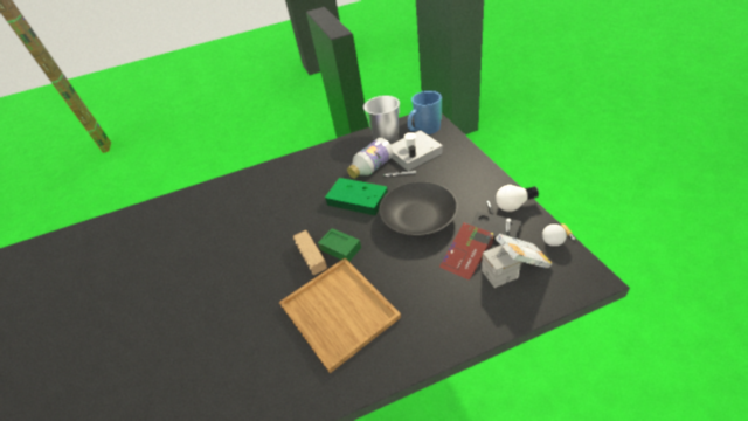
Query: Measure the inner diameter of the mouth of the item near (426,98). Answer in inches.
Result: ~2.7 in
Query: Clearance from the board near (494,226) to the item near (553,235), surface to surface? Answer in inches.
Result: ~1.8 in
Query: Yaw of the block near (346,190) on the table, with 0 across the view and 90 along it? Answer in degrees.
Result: ~24 deg
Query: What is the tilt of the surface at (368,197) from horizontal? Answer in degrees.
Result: ~1 deg
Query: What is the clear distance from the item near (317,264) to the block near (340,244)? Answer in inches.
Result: ~0.3 in
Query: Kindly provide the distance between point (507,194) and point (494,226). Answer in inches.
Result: ~2.7 in
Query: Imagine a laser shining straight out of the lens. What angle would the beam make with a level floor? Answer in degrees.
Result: ~43 deg
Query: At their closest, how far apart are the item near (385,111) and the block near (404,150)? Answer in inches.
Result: ~0.8 in
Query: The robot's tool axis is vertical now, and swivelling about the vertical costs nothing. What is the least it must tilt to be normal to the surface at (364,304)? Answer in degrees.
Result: ~0 deg
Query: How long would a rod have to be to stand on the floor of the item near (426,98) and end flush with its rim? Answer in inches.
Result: ~3.4 in
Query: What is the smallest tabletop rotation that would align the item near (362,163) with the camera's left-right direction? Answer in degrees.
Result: ~47 deg
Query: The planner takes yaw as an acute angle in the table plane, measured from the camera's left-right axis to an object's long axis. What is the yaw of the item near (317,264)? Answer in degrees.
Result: ~61 deg
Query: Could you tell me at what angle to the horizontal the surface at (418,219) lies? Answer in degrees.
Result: ~0 deg
